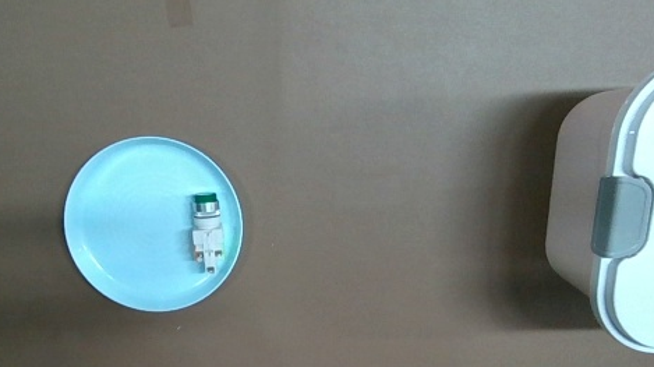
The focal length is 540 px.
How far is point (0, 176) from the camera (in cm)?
56.3
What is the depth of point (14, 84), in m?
0.540
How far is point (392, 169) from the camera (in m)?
0.561
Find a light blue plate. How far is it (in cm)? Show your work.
Pixel: (128, 203)
Edges: (64, 223), (241, 223)
Size in pixels = 241 - 64 = 177 px
Real size: about 18.5 cm
Distance from the camera = focal length * real size / size in pixels = 540 * 18.5 / 177 = 56.4 cm
